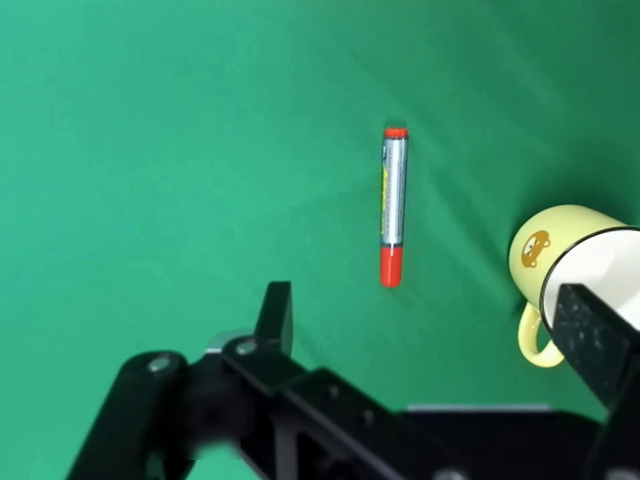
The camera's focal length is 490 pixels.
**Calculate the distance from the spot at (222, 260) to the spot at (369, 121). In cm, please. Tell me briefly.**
Around 16.4 cm.

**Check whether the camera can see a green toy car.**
No.

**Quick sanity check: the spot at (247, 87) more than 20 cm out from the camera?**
Yes.

